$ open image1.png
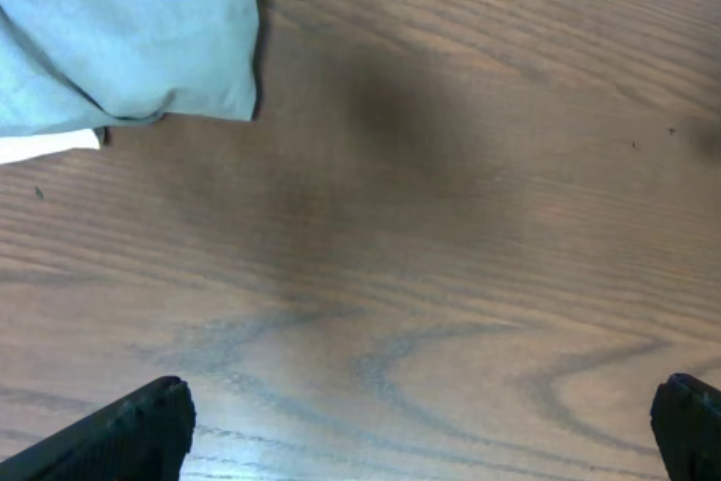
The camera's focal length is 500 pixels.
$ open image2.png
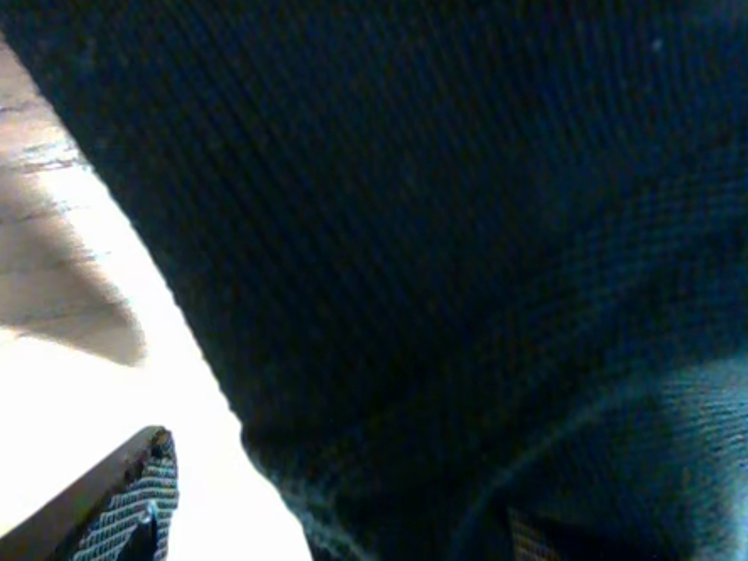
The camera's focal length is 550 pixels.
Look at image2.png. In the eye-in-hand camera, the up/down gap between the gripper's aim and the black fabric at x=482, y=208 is 47 millimeters up.
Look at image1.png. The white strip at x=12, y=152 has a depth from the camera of 270 millimeters.
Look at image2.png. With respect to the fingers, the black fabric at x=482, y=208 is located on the right.
